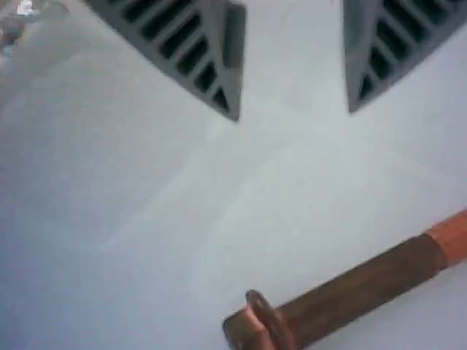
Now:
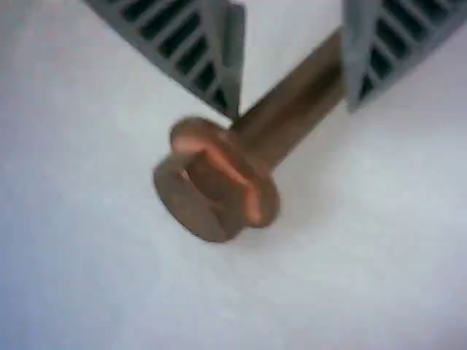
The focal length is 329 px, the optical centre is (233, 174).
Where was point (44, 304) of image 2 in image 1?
out of view
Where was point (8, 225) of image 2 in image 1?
out of view
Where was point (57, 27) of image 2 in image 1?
out of view
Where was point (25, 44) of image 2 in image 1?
out of view
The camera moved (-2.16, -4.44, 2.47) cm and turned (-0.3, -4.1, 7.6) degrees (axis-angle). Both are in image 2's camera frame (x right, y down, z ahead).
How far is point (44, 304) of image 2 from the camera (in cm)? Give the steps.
Same point in image 1: out of view, so can't triangulate
Depth by eye ≈ 19.2 cm
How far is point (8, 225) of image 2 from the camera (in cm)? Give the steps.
Same point in image 1: out of view, so can't triangulate
Depth by eye ≈ 17.0 cm
